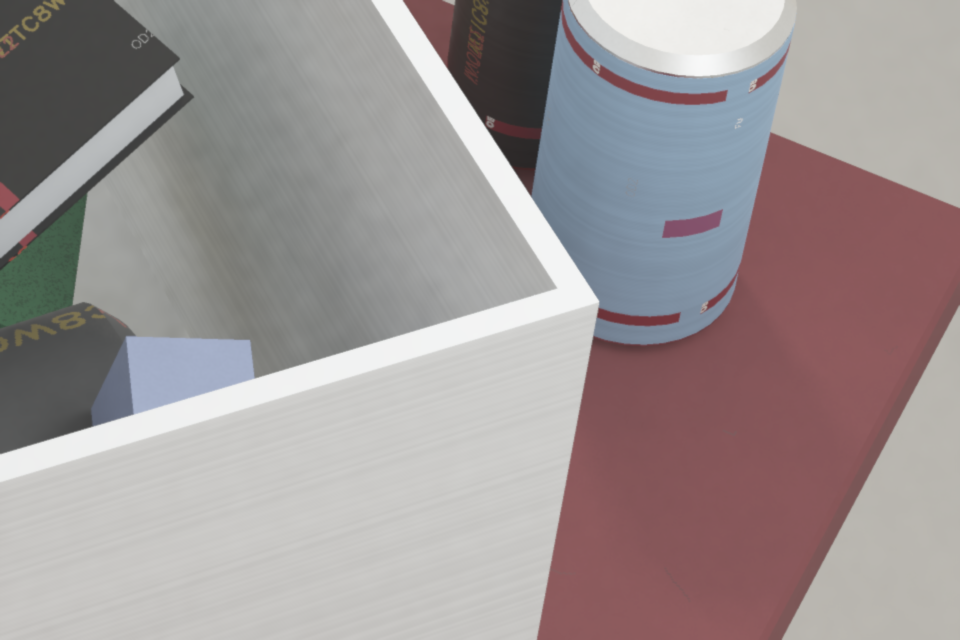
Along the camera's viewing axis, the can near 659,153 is 994 millimetres out.
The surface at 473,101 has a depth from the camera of 1088 millimetres.
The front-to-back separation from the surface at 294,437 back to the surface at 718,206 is 260 millimetres.
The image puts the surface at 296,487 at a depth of 771 millimetres.
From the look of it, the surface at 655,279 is 1033 millimetres from the camera.
